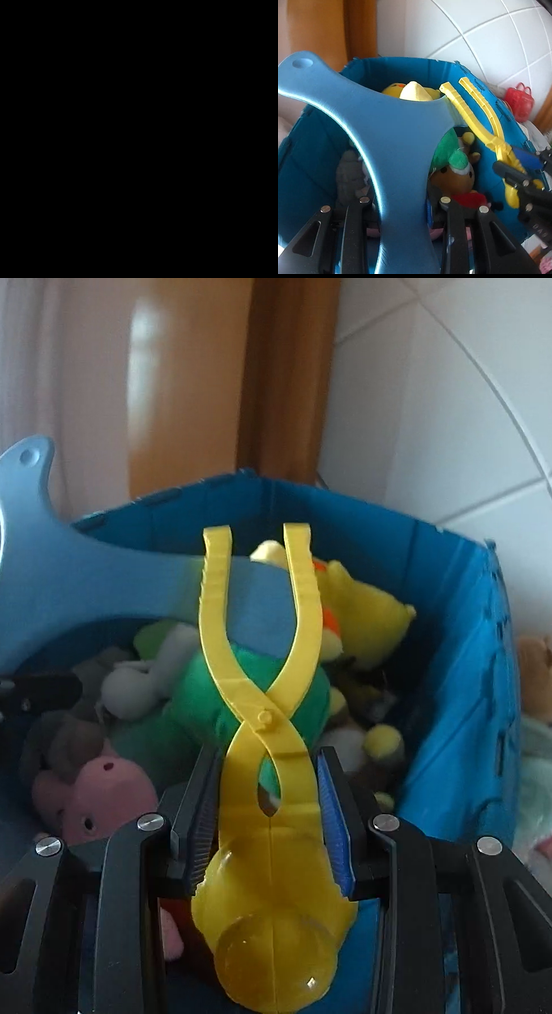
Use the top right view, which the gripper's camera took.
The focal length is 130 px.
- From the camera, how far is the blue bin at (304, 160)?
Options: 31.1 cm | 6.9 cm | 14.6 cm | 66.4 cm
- 14.6 cm
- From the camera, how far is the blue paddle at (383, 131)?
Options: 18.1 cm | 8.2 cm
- 8.2 cm
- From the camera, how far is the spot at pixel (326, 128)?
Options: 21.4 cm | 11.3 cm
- 21.4 cm
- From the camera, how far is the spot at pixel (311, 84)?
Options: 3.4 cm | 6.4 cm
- 6.4 cm
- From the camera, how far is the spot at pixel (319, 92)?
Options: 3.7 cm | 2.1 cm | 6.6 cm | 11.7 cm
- 6.6 cm
